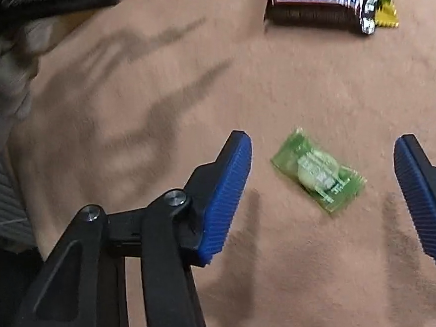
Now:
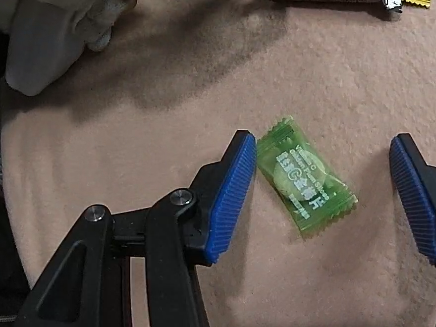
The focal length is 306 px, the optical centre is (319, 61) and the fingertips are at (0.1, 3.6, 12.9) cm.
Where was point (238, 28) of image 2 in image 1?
[245, 58]
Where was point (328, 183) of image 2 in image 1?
[342, 173]
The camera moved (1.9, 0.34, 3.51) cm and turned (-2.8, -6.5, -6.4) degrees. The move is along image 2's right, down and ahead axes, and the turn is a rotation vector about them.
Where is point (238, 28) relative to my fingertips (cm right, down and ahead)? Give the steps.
In image 1: (245, 58)
Lens distortion: small
Corrected for the turn = (245, 58) rotated by (2.8, 6.5, 6.4) degrees = (282, 37)
Parallax in x = 282 - 238 = 44 px
Pixels from centre = 282 - 319 = -37 px
Depth = (focal length * move right - pixels from centre * move ahead) / parallax = (306 * 1.9 - (-37) * 3.51) / 44 = (581.4 - (-129.87)) / 44 = 711.27 / 44 = 16.2 cm
Right of the camera = (x - centre x) * depth / focal length = (238 - 319) * 16.2 / 306 = -4.3 cm
Down from the camera = (y - centre y) * depth / focal length = (28 - 61) * 16.2 / 306 = -1.7 cm
Offset = (right, down, depth) - fingertips = (-4.3, -1.7, 16.2) - (0.1, 3.6, 12.9) = (-4.4, -5.3, 3.3) cm
If I closed now, would that point be between the fingertips? no
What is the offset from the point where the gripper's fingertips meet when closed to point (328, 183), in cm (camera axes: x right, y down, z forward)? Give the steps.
In image 1: (342, 173)
Lens distortion: small
Corrected for the turn = (342, 173) rotated by (2.8, 6.5, 6.4) degrees = (365, 161)
Parallax in x = 365 - 328 = 37 px
Pixels from centre = 365 - 319 = 46 px
Depth = (focal length * move right - pixels from centre * move ahead) / parallax = (306 * 1.9 - 46 * 3.51) / 37 = (581.4 - 161.46) / 37 = 419.94 / 37 = 11.3 cm
Right of the camera ≈ 0.4 cm
Down from the camera ≈ 4.8 cm
Offset = (right, down, depth) - fingertips = (0.4, 4.8, 11.3) - (0.1, 3.6, 12.9) = (0.3, 1.2, -1.6) cm
If I closed now, would that point be between the fingertips? yes
